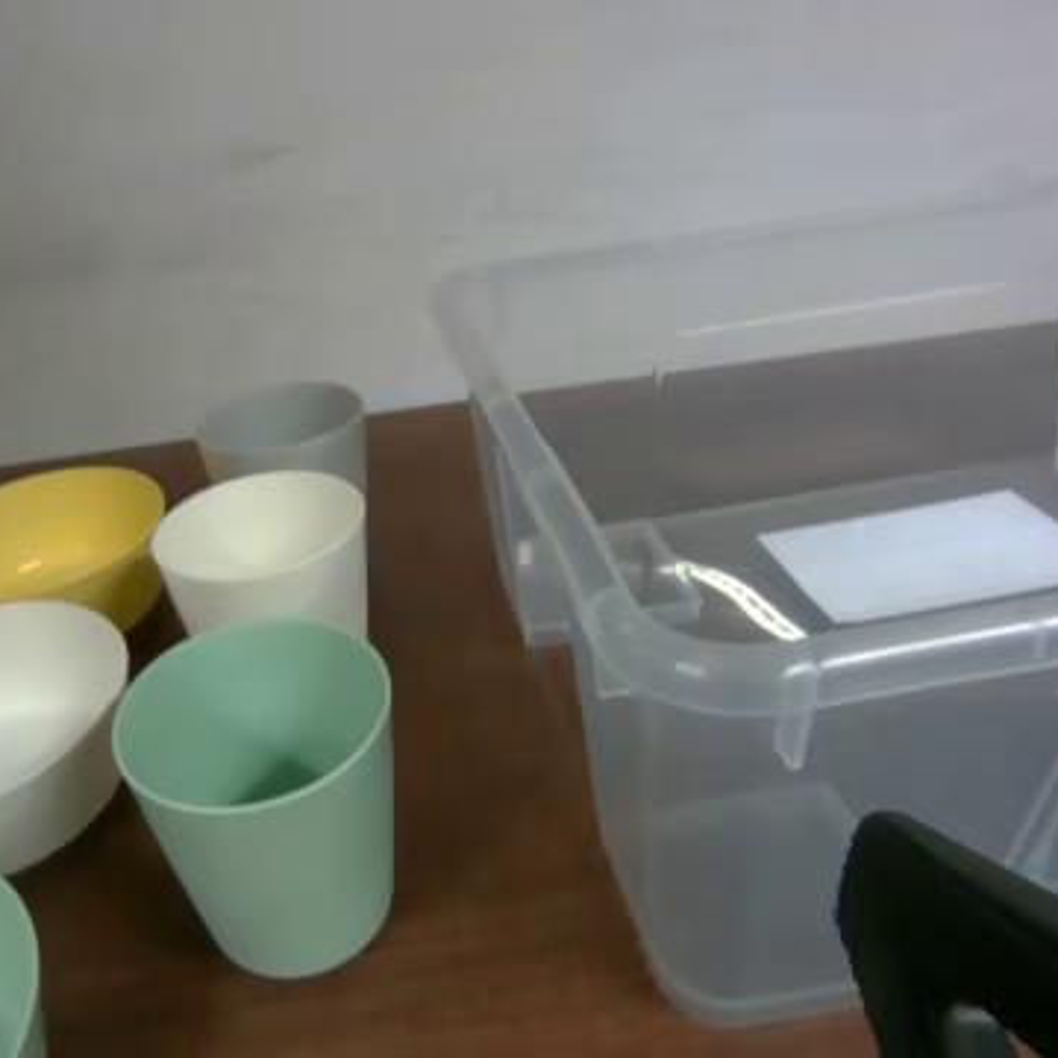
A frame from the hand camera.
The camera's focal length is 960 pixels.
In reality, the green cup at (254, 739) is 2.5 inches wide.
